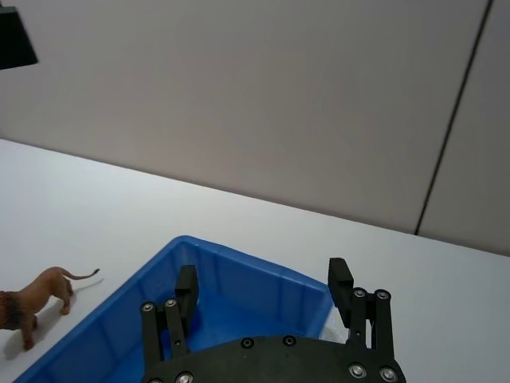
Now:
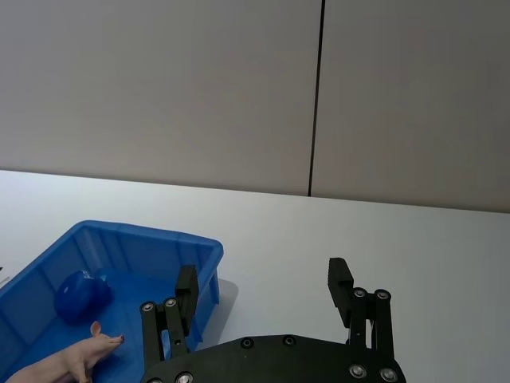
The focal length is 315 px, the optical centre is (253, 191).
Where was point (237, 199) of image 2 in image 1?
[333, 227]
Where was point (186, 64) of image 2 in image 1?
[300, 78]
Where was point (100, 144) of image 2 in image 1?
[196, 150]
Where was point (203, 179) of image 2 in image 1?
[296, 199]
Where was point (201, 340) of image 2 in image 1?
out of view
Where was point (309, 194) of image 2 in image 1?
[416, 232]
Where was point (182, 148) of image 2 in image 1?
[280, 164]
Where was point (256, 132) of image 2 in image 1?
[367, 158]
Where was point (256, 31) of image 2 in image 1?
[390, 47]
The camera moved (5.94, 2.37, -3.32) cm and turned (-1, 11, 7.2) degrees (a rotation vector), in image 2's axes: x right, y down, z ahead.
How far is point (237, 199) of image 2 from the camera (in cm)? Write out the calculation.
Match in image 1: (333, 227)
Lens distortion: small
Corrected for the turn = (333, 227) rotated by (1, -11, -7.2) degrees = (274, 214)
Shift in x = 274 - 237 = 37 px
Pixels from centre = 274 - 253 = 21 px
Depth = (focal length * move right - pixels from centre * move ahead) / shift = (315 * 5.94 - 21 * (-3.32)) / 37 = (1871.1 - (-69.72)) / 37 = 1940.82 / 37 = 52.5 cm
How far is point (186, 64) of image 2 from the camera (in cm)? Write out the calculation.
Match in image 1: (300, 78)
Lens distortion: small
Corrected for the turn = (300, 78) rotated by (1, -11, -7.2) degrees = (225, 71)
Shift in x = 225 - 186 = 39 px
Pixels from centre = 225 - 253 = -28 px
Depth = (focal length * move right - pixels from centre * move ahead) / shift = (315 * 5.94 - (-28) * (-3.32)) / 39 = (1871.1 - 92.96) / 39 = 1778.14 / 39 = 45.6 cm
